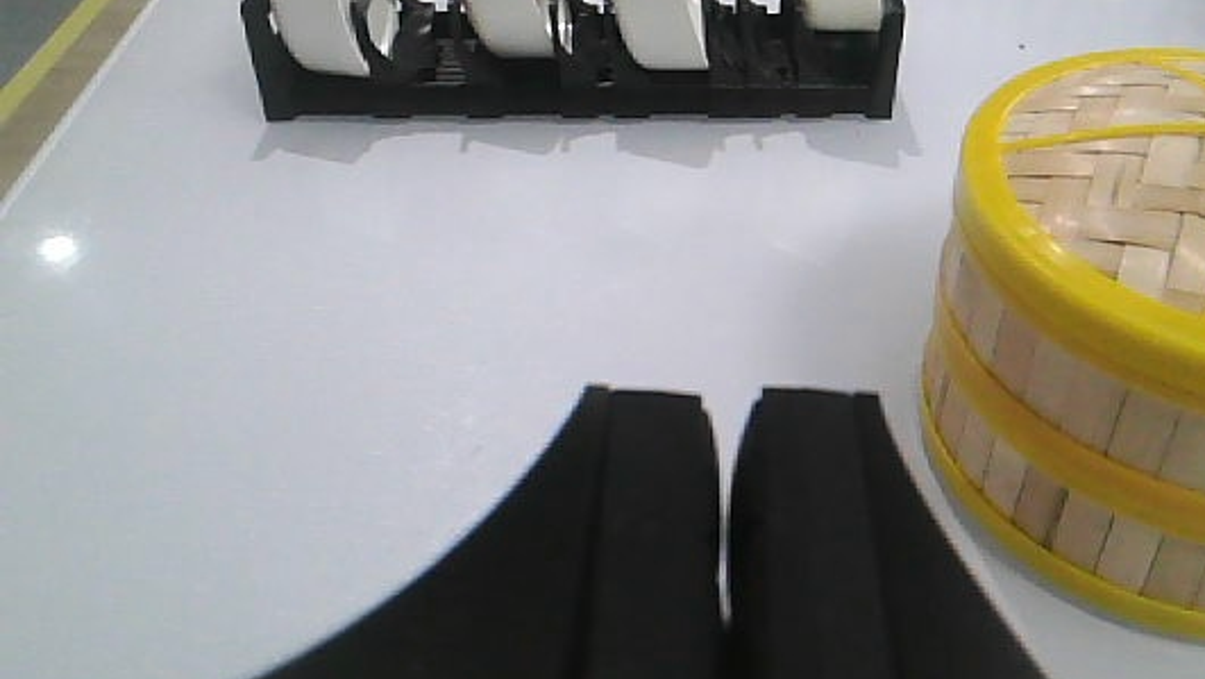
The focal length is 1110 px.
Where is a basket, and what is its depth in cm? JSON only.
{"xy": [1187, 359], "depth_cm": 35.9}
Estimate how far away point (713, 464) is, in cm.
10.1
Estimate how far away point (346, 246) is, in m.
0.61
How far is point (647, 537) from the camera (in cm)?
8.9
